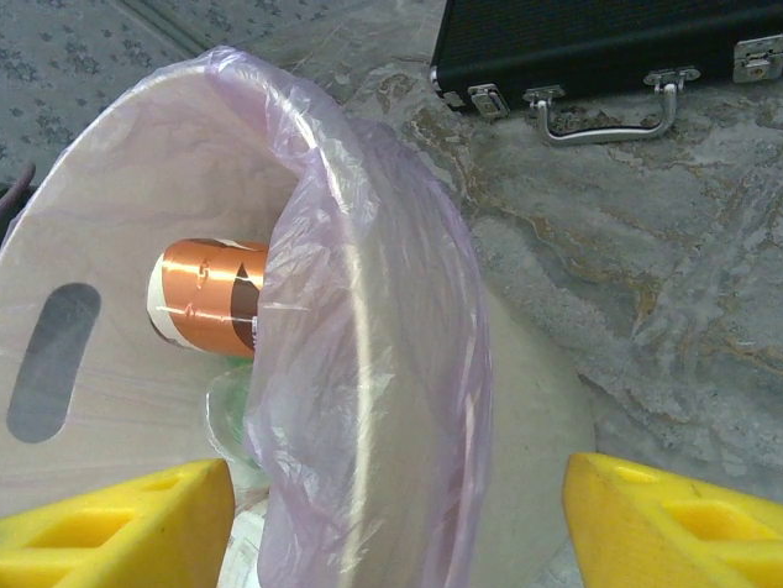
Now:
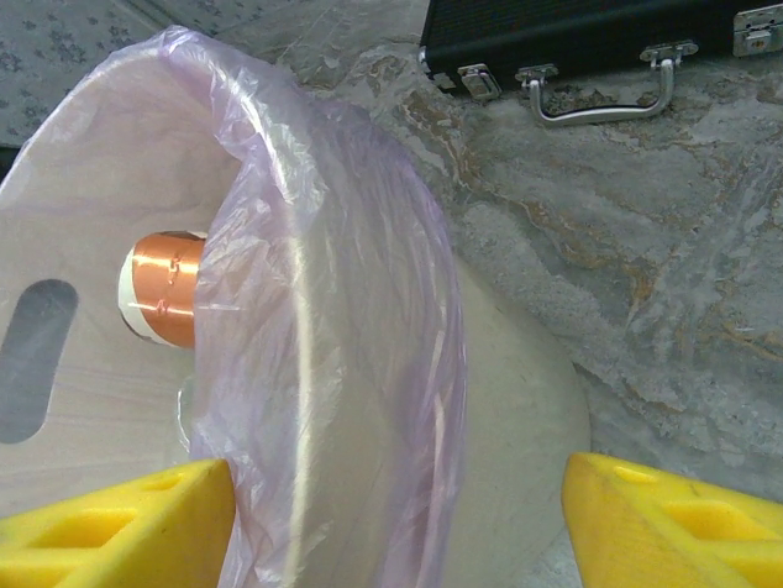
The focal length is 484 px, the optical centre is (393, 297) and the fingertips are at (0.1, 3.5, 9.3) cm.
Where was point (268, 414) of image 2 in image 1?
[317, 411]
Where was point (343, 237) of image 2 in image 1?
[393, 246]
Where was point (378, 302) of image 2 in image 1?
[421, 306]
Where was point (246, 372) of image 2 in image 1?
[299, 370]
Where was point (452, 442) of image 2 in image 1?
[480, 441]
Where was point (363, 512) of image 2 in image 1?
[411, 502]
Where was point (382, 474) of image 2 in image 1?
[427, 466]
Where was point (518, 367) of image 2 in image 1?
[532, 374]
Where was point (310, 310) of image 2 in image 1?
[366, 311]
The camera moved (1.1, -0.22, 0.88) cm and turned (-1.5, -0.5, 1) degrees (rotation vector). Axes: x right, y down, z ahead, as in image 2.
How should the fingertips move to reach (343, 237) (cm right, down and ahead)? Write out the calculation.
In image 1: (393, 246)
Lens distortion: small
Without the rotation = (393, 246) rotated by (1.5, 0.5, -1) degrees = (396, 233)
Disparity in x = 396 - 343 = 53 px
Pixels from centre = 396 - 393 = 3 px
Depth = (focal length * move right - pixels from centre * move ahead) / disparity = (484 * 1.1 - 3 * 0.88) / 53 = (532.4 - 2.64) / 53 = 529.76 / 53 = 10.0 cm
Right of the camera = (x - centre x) * depth / focal length = (343 - 393) * 10.0 / 484 = -1.0 cm
Down from the camera = (y - centre y) * depth / focal length = (237 - 297) * 10.0 / 484 = -1.2 cm
From the fingertips = (right, down, depth) - fingertips = (-1.0, -1.2, 10.0) - (0.1, 3.5, 9.3) = (-1.1, -4.7, 0.7) cm
Would the fingertips close on that exact spot? no
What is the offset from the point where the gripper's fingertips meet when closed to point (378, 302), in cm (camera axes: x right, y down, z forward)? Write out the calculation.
In image 1: (421, 306)
Lens distortion: small
Without the rotation = (421, 306) rotated by (1.5, 0.5, -1) degrees = (425, 293)
Disparity in x = 425 - 378 = 47 px
Pixels from centre = 425 - 393 = 32 px
Depth = (focal length * move right - pixels from centre * move ahead) / disparity = (484 * 1.1 - 32 * 0.88) / 47 = (532.4 - 28.16) / 47 = 504.24 / 47 = 10.7 cm
Right of the camera = (x - centre x) * depth / focal length = (378 - 393) * 10.7 / 484 = -0.3 cm
Down from the camera = (y - centre y) * depth / focal length = (302 - 297) * 10.7 / 484 = 0.1 cm
From the fingertips = (right, down, depth) - fingertips = (-0.3, 0.1, 10.7) - (0.1, 3.5, 9.3) = (-0.4, -3.4, 1.4) cm
Would the fingertips close on that exact spot? no
